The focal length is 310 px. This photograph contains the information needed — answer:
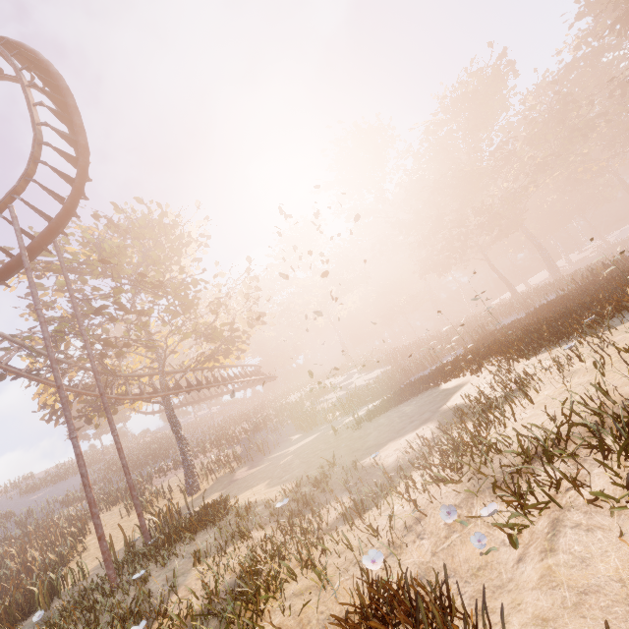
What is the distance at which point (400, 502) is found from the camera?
4746mm

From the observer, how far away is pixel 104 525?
20.5 meters

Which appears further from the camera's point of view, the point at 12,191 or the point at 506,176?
the point at 506,176

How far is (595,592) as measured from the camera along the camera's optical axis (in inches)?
93.6

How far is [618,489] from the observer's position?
2.82 metres

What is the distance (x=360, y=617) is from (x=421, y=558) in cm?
104

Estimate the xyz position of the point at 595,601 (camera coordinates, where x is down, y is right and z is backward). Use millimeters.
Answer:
(2130, 2079, -2330)

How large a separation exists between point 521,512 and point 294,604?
291 centimetres

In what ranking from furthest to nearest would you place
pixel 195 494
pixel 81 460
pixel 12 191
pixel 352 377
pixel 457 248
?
pixel 457 248 > pixel 352 377 > pixel 195 494 > pixel 12 191 > pixel 81 460

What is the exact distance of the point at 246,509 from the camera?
8.48 m

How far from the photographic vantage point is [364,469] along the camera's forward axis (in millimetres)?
8078

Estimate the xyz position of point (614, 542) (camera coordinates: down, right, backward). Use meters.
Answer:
(1.85, 2.44, -2.56)

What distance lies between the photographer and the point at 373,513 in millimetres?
4996

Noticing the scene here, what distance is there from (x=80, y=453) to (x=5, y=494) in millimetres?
61316

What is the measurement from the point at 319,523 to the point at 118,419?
59.5 m

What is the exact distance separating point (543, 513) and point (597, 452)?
0.82 metres

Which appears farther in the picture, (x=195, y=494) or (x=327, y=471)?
(x=195, y=494)

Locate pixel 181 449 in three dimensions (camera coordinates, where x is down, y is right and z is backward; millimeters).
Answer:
(8594, -8469, -20000)

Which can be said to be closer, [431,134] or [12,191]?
[12,191]

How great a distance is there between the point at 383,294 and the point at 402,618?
55.6 metres

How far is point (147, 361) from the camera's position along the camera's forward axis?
29.8 m

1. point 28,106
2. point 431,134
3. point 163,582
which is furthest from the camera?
point 431,134

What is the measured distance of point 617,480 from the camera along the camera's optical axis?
288cm
